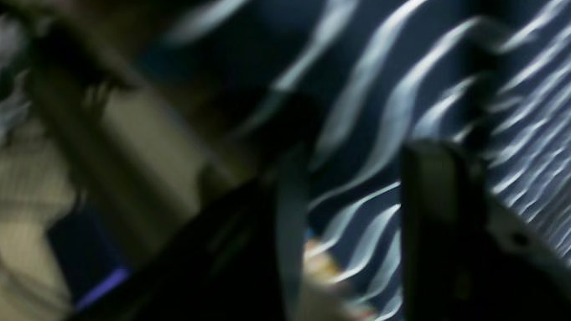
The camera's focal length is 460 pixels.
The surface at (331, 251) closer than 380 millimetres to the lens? Yes
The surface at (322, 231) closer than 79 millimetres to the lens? No
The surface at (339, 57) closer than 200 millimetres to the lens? Yes
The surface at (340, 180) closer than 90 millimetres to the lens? No
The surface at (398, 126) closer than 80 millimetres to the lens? No
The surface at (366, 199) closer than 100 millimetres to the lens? No
